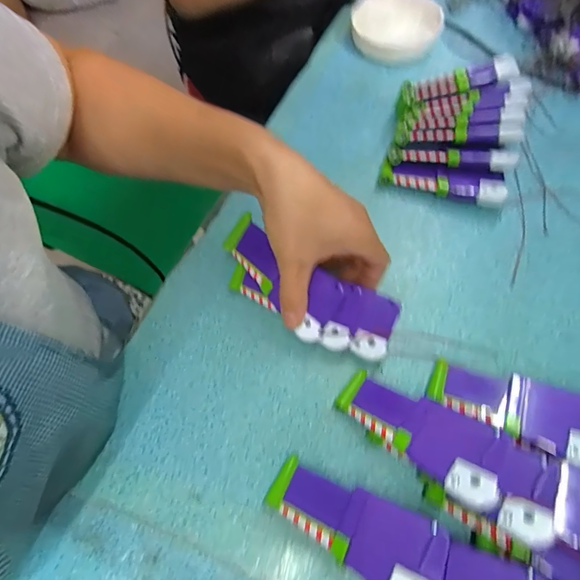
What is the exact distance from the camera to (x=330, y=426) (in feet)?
0.970

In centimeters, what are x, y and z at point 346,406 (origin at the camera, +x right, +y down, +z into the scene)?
(4.3, 8.9, 28.7)

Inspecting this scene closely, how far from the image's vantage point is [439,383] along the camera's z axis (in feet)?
0.987

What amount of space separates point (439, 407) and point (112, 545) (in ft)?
0.818

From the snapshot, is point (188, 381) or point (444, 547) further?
point (188, 381)

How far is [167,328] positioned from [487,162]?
0.337 metres

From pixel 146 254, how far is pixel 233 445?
0.856 ft

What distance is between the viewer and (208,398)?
12.10 inches

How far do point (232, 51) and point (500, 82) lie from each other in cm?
58.4

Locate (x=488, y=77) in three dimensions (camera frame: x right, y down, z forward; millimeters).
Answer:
(202, -215, 398)

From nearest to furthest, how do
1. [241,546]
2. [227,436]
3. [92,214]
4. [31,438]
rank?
[31,438] → [241,546] → [227,436] → [92,214]

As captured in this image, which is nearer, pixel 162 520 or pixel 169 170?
pixel 162 520

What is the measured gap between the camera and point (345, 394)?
0.293 meters

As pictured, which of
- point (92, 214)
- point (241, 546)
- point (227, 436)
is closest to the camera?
point (241, 546)

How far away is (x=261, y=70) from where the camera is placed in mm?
795

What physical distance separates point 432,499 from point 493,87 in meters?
0.390

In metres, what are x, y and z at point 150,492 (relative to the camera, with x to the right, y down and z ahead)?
(-0.103, 0.151, 0.279)

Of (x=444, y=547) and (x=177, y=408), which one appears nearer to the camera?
(x=444, y=547)

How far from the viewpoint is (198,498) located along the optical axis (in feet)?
0.901

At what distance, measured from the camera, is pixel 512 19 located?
0.534m

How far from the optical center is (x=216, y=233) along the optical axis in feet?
1.243

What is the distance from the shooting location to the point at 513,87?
0.396 meters

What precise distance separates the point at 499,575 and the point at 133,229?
0.443 m
